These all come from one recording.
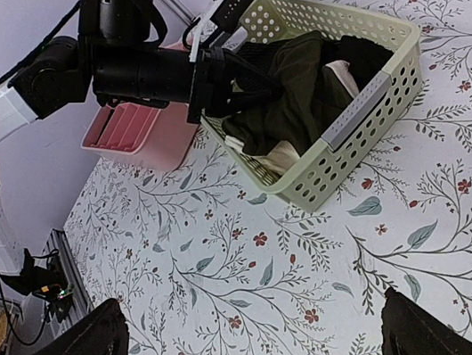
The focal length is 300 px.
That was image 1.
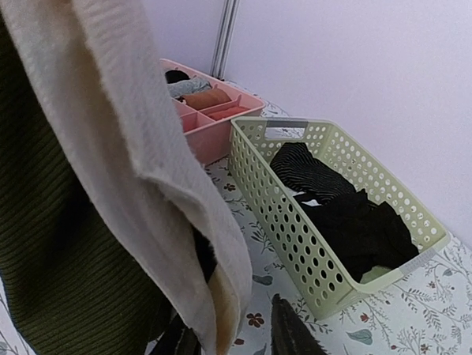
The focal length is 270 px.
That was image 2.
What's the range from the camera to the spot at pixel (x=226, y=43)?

approx. 75.9 cm

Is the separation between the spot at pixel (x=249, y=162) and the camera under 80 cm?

yes

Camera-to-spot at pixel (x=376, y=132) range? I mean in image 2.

approx. 51.0 cm

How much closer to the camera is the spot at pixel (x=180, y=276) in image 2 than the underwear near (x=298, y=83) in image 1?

22.9 cm

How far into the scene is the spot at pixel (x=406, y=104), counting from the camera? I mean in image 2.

approx. 44.2 cm

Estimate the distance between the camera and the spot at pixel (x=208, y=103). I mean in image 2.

approx. 44.4 cm

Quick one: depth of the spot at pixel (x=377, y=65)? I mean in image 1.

approx. 27.4 cm

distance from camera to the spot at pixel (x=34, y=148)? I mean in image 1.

approx. 67.9 cm

